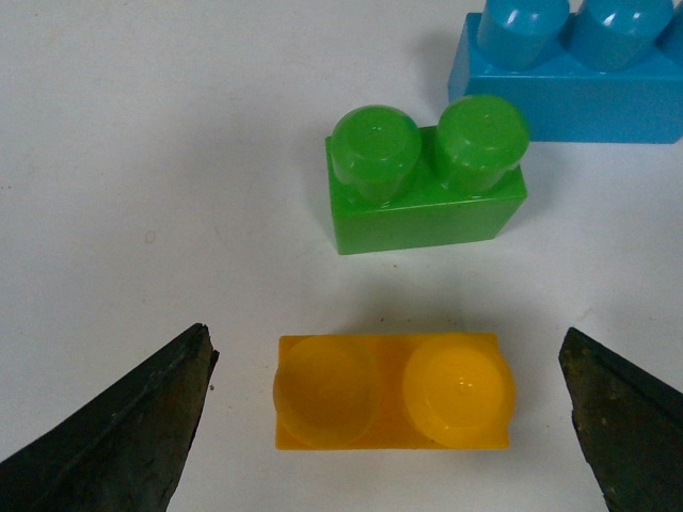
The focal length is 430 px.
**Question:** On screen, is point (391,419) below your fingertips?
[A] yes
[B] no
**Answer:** [A]

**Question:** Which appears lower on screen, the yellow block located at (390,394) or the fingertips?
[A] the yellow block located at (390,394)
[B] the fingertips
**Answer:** [A]

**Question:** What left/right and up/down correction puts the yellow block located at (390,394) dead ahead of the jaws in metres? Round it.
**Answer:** 0.00 m right, then 0.02 m down

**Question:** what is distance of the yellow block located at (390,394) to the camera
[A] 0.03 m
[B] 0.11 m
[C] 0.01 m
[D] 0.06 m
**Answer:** [B]

